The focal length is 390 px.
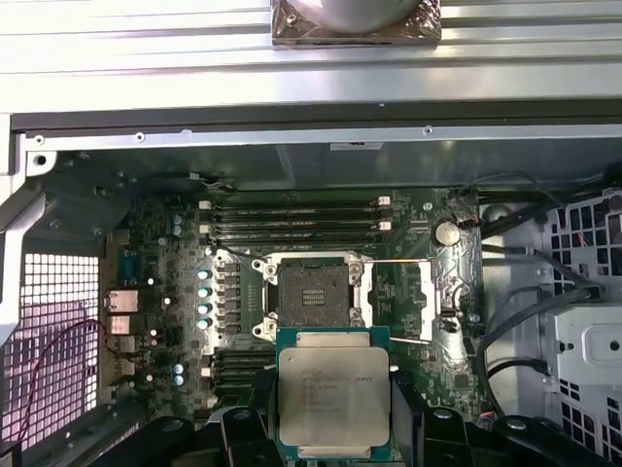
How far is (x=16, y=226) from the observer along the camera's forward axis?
0.647ft

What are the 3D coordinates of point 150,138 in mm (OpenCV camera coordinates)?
(-76, -48, 185)

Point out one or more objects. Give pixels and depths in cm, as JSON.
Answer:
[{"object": "green motherboard", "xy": [165, 291], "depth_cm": 32.6}, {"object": "cpu cover", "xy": [427, 302], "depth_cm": 32.2}]

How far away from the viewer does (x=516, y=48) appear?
36.2 centimetres

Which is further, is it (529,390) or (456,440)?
(529,390)

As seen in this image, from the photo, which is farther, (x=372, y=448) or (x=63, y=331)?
(x=63, y=331)

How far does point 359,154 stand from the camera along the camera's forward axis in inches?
9.45

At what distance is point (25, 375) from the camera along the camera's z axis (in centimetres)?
21.6

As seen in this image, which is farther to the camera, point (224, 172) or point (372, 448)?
point (224, 172)

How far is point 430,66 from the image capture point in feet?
1.19

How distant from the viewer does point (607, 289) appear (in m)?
0.26

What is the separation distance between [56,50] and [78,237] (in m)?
0.23

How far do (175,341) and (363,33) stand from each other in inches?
12.77

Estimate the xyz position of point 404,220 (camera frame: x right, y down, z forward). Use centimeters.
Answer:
(8.1, -1.5, 32.7)

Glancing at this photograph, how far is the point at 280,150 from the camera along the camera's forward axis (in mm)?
228

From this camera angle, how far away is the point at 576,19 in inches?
14.33

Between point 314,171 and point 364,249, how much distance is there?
8.7 cm

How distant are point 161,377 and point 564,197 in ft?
1.20
